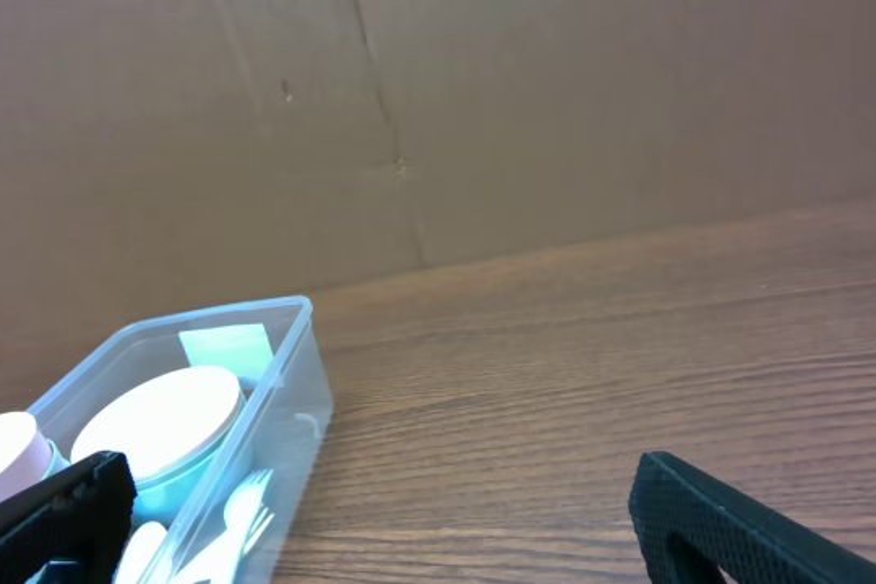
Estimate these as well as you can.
The separation between the fingertips and the bowl seen at [161, 417] measures 32.3 cm.
